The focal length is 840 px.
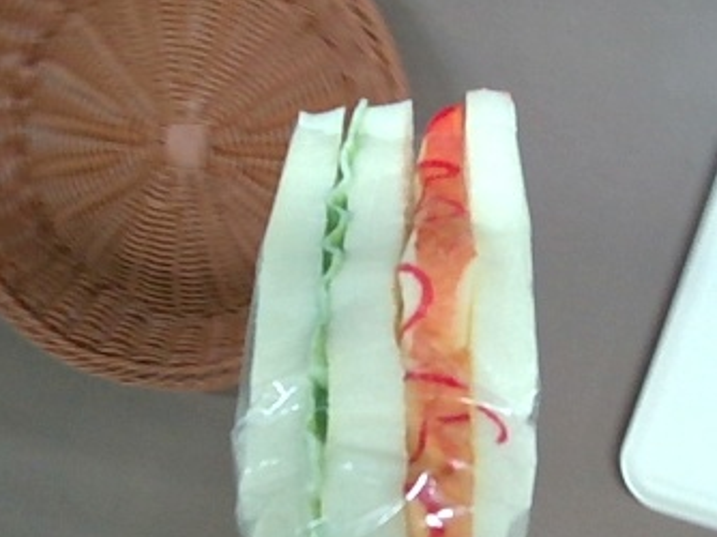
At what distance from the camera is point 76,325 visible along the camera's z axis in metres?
0.546

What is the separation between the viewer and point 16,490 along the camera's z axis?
0.628m

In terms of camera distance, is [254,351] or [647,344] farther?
[647,344]

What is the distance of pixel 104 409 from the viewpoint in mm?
603

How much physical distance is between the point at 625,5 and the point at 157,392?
0.397m

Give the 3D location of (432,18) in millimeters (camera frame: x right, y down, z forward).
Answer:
(46, -154, 512)

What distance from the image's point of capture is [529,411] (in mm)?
124

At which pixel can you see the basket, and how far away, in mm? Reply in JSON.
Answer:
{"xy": [162, 119], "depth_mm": 547}

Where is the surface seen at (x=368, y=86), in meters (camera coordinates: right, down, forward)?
(0.007, -0.106, 0.492)

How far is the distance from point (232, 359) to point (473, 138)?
396 millimetres

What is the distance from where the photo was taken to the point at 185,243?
55.4cm

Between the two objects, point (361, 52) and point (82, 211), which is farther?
point (82, 211)

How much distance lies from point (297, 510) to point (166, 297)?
1.496 feet

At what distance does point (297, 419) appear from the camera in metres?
0.125

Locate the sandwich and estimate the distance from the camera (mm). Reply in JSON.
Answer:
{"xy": [398, 411], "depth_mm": 119}

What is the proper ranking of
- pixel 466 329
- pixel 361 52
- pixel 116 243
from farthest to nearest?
pixel 116 243
pixel 361 52
pixel 466 329

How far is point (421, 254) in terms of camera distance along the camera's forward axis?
133mm

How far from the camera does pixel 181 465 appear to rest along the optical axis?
59.8cm

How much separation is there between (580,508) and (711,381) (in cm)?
12.3
